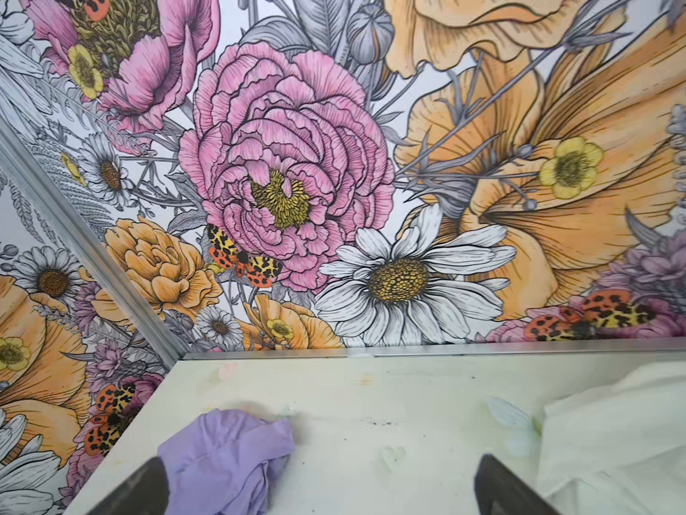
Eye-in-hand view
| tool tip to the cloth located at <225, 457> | 0.43 m |
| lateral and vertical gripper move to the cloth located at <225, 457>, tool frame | 0.14 m to the left / 0.32 m down |
